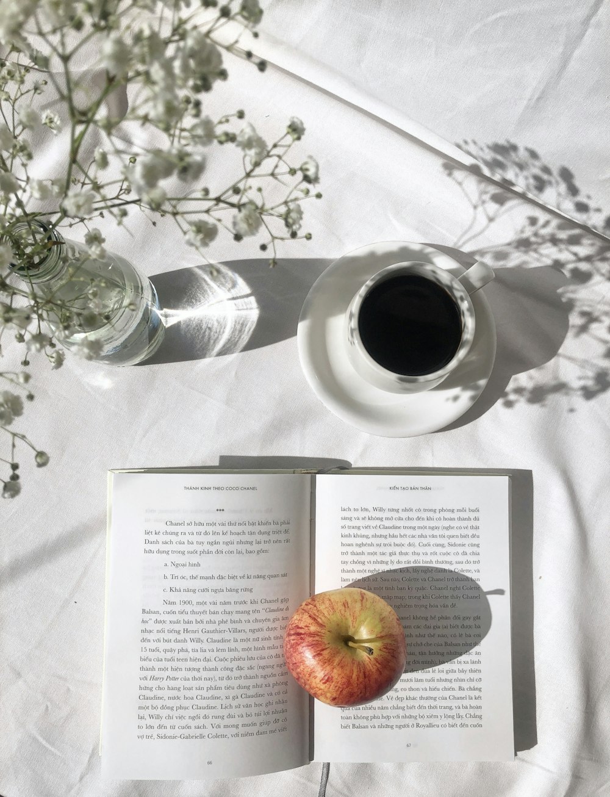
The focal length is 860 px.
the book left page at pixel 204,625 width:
12 cm
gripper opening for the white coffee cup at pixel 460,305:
8 cm
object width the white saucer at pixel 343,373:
14 cm
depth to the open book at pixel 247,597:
60 cm
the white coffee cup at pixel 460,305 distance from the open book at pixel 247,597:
25 cm
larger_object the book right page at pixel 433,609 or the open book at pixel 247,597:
The open book
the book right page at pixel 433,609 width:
14 cm
